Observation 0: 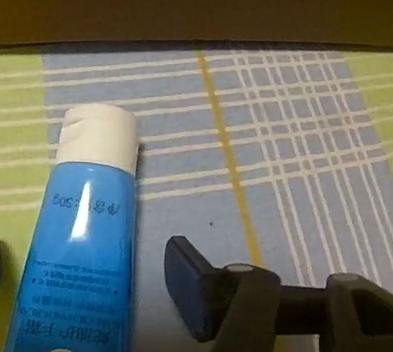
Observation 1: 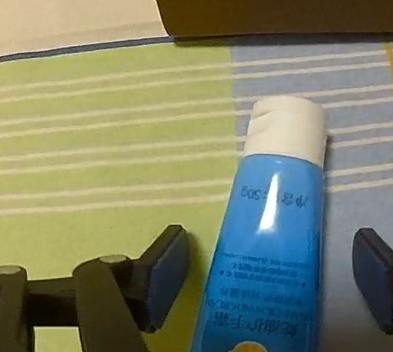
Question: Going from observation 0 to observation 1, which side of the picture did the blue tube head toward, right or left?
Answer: right

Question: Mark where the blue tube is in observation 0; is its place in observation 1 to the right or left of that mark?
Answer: right

